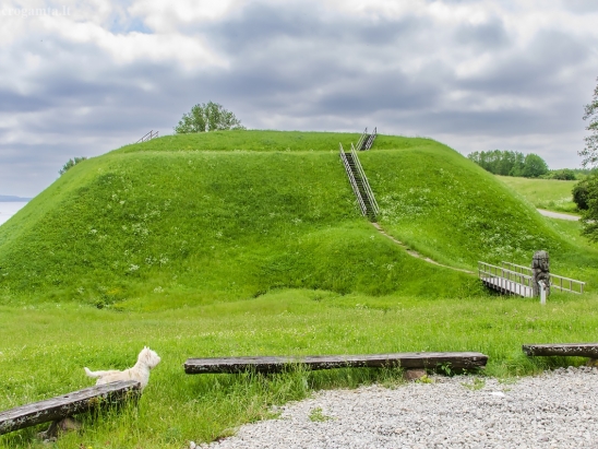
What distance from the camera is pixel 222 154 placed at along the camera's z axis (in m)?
51.7

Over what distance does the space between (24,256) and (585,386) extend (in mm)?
36242

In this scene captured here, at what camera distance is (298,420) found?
709 centimetres

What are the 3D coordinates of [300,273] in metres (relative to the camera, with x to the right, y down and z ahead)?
(0.12, 3.40, 33.95)

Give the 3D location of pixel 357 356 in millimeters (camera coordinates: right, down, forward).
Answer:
(1046, 2360, 8729)

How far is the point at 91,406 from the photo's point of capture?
23.6 feet

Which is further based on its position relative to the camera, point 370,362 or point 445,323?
point 445,323

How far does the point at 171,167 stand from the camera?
156ft

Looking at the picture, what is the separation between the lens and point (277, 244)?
125 feet

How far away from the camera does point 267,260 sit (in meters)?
35.7

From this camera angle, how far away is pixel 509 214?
4337cm

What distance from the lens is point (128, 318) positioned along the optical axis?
27072 millimetres

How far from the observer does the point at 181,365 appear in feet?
33.5

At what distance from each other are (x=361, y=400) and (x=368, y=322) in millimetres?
8699

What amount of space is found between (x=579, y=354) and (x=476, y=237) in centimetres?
3204

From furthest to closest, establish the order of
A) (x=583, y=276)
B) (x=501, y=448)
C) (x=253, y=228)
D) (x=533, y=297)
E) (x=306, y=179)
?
1. (x=306, y=179)
2. (x=253, y=228)
3. (x=583, y=276)
4. (x=533, y=297)
5. (x=501, y=448)

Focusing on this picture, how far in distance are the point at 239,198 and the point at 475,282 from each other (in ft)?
73.1

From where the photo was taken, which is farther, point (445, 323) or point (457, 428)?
point (445, 323)

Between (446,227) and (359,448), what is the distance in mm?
36466

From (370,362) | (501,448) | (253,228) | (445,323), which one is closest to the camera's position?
(501,448)

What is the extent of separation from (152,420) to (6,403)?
3.12 meters

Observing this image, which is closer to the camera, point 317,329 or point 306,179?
point 317,329

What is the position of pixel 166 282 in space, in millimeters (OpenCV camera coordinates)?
(-8932, 3901, 33360)
